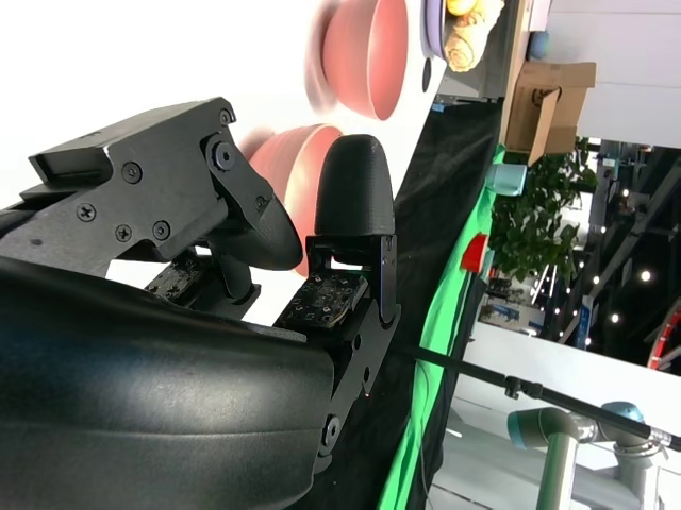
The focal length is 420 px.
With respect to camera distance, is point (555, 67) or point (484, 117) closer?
point (484, 117)

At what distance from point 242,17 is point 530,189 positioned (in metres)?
2.985

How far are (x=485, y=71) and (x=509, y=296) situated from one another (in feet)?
10.448

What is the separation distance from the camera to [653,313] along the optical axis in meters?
4.055

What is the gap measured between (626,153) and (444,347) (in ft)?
12.365

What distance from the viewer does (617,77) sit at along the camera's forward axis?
64.63 inches

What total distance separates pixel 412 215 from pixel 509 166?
27.4 centimetres

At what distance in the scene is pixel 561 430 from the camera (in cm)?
137.0

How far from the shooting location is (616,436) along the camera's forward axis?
1415 mm

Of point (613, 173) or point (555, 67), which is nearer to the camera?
point (555, 67)

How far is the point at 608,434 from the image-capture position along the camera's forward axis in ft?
4.619

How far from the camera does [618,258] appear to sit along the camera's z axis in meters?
4.082

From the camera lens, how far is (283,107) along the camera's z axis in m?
0.358

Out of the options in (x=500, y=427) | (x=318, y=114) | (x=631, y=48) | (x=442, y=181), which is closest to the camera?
(x=318, y=114)

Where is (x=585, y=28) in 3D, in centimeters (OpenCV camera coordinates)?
(91.3, -86.7, 156.0)

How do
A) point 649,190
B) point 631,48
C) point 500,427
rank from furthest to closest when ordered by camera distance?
point 649,190, point 500,427, point 631,48

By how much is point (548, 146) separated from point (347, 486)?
1.590 meters

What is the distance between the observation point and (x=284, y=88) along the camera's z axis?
35.3 centimetres

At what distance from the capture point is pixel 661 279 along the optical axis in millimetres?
3970

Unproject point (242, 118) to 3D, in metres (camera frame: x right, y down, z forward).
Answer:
(-0.075, -0.104, 0.310)

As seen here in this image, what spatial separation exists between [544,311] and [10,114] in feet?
15.549

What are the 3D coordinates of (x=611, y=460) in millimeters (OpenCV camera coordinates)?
(1123, 850, 1736)

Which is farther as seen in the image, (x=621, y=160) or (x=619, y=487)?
(x=621, y=160)
